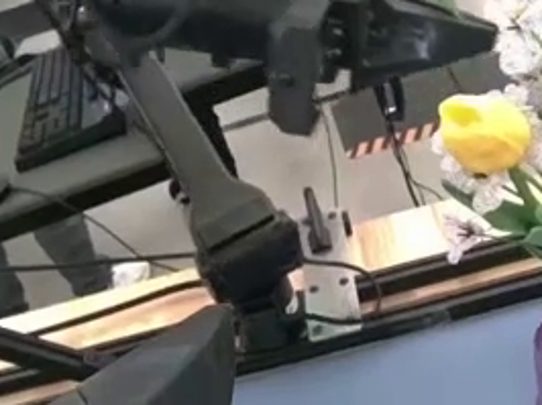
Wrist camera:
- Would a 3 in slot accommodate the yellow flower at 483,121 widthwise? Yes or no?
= yes
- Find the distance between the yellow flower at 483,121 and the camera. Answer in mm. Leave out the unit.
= 275
